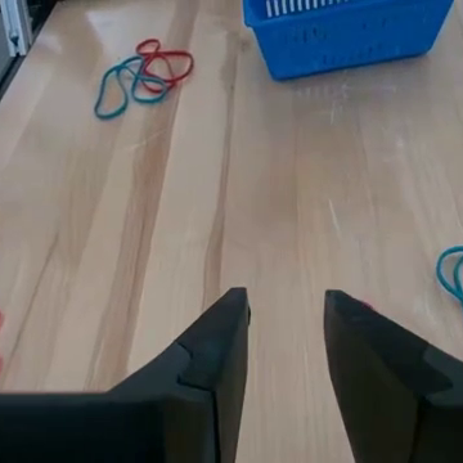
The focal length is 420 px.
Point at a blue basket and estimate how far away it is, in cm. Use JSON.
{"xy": [320, 36], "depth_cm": 29.9}
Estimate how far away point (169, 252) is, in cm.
26.0
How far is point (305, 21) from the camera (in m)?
0.286
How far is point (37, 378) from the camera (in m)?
0.227
